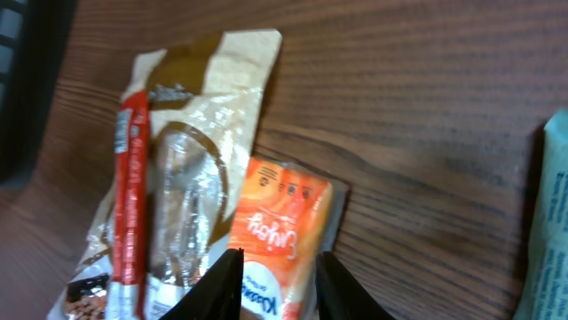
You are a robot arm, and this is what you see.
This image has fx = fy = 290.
From the wrist camera's point of view, how high or low is the teal packet relative to the gripper's aim? [metres] Leave out the unit. Use signs: + is down.
Answer:
0.011
Say whether the arm needs to shift left or right to align with the teal packet.
Answer:
right
